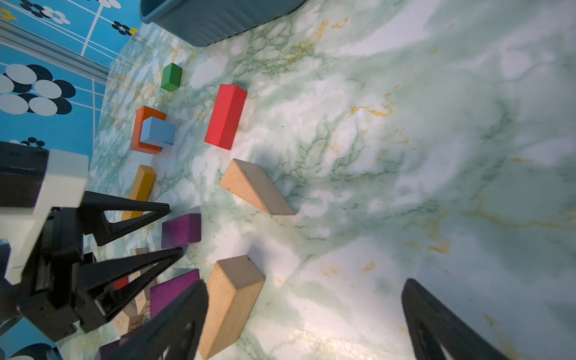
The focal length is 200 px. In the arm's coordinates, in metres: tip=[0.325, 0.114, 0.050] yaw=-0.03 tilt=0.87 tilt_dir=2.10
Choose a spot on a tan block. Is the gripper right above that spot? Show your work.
Tan block: at (247, 181)
Where the gripper would land: (334, 274)
Error right in the picture ~ -0.052 m
Error up in the picture ~ 0.057 m
Picture right, in the arm's axes = (cos(yaw), sin(yaw)) = (cos(-0.03), sin(-0.03)) = (1.000, -0.030)
Picture up, in the arm's axes = (-sin(yaw), cos(yaw)) = (0.030, 1.000)
Move = error right * picture right + error up * picture up = -0.052 * (1.000, -0.030) + 0.057 * (0.030, 1.000) = (-0.050, 0.059) m
Goal = tip + move = (0.325, 0.114) + (-0.050, 0.059) = (0.275, 0.173) m
Distance to move = sqrt((-0.050)**2 + 0.059**2) = 0.077 m
Lined up (within 0.02 m)? 0.077 >= 0.02, so no
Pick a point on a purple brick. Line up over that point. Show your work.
Purple brick: at (187, 224)
Where the gripper would land: (334, 274)
Error right in the picture ~ -0.158 m
Error up in the picture ~ 0.030 m
Picture right, in the arm's axes = (cos(yaw), sin(yaw)) = (cos(-0.03), sin(-0.03)) = (1.000, -0.030)
Picture up, in the arm's axes = (-sin(yaw), cos(yaw)) = (0.030, 1.000)
Move = error right * picture right + error up * picture up = -0.158 * (1.000, -0.030) + 0.030 * (0.030, 1.000) = (-0.157, 0.035) m
Goal = tip + move = (0.325, 0.114) + (-0.157, 0.035) = (0.168, 0.149) m
Distance to move = sqrt((-0.157)**2 + 0.035**2) = 0.161 m
Lined up before moving (within 0.02 m)? 0.161 >= 0.02, so no
